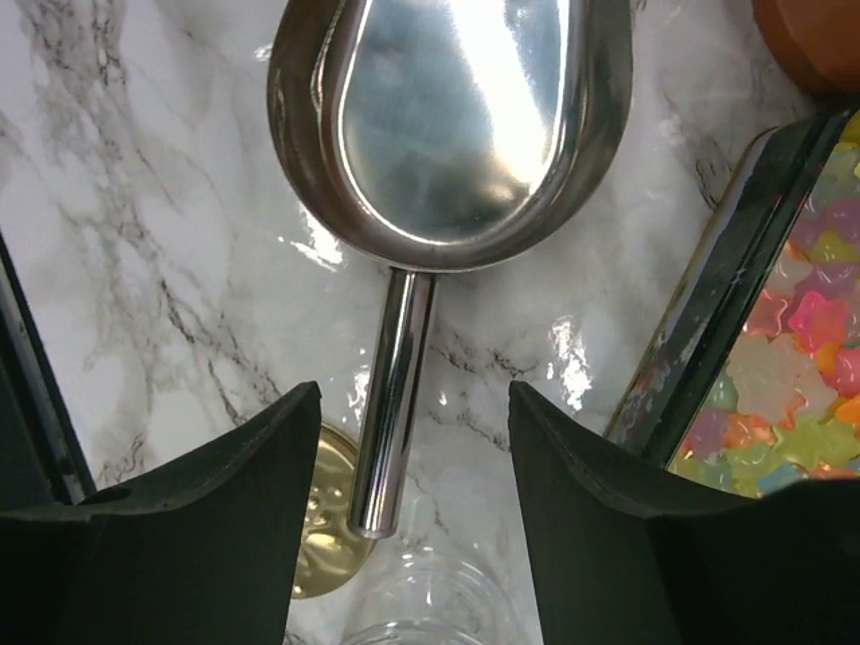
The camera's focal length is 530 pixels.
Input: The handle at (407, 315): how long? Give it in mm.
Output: That's around 93 mm.
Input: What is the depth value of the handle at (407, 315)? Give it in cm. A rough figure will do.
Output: The depth is 18 cm.
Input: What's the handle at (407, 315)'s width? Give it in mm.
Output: 16 mm or so.
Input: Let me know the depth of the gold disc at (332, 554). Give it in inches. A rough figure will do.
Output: 9 in or so.
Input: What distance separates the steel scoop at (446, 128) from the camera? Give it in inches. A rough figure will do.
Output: The steel scoop at (446, 128) sits about 8 in away.
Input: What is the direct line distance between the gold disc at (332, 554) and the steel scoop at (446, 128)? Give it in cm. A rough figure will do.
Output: My estimate is 19 cm.
